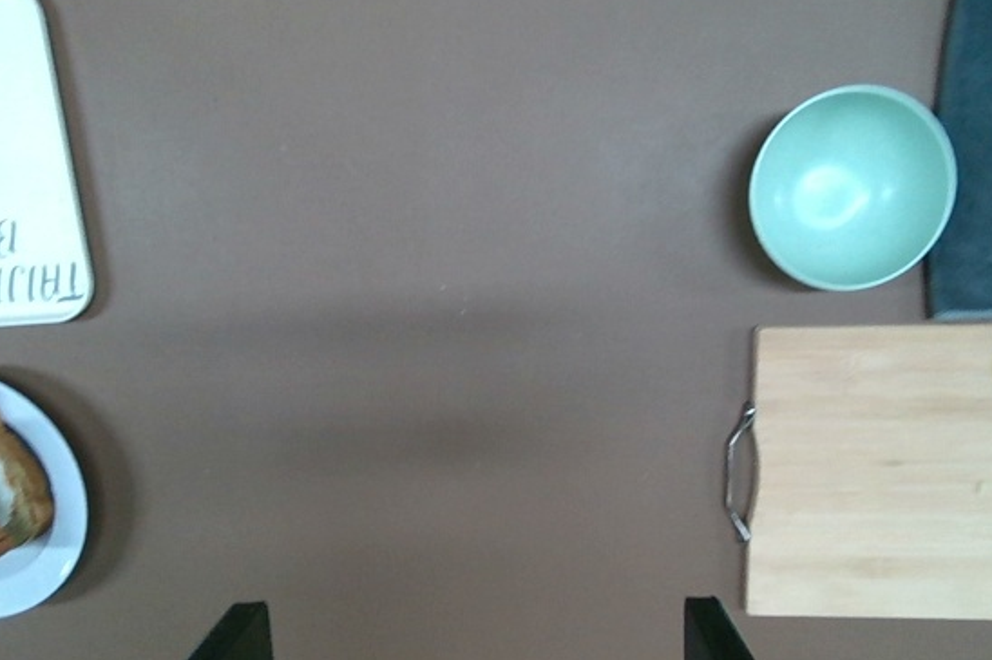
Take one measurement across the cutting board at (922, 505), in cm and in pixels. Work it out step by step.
Real size: about 23.8 cm
Endpoints: (920, 618), (926, 325)
Apparent size = sqrt((926 - 920)^2 + (618 - 325)^2) = 293 px
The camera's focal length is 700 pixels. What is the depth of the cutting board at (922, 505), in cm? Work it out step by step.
Distance = focal length * real size / apparent size = 700 * 23.8 / 293 = 56.9 cm
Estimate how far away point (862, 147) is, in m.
0.493
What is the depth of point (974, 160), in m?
0.502
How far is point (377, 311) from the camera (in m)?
0.557
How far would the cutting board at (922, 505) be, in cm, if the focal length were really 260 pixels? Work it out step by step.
Distance = focal length * real size / apparent size = 260 * 23.8 / 293 = 21.1 cm
